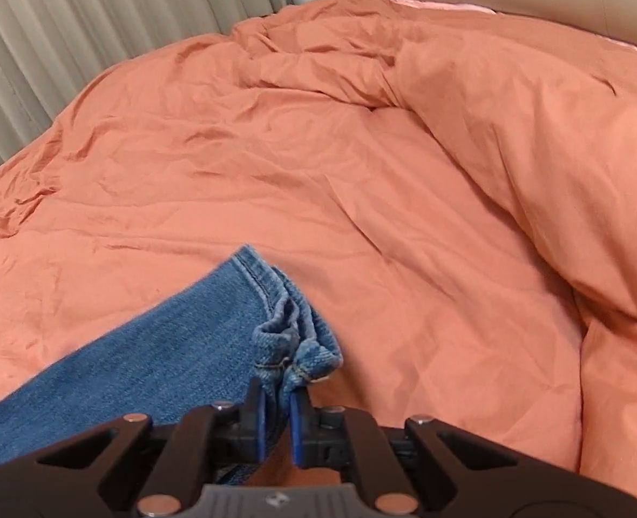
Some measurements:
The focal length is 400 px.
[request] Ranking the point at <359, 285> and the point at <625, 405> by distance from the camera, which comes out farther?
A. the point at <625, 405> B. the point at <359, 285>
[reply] B
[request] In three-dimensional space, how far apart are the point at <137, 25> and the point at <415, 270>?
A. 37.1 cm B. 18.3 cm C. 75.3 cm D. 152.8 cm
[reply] D
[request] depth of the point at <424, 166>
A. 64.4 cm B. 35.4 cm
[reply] B
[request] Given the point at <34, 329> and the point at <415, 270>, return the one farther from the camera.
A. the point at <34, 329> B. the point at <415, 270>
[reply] A
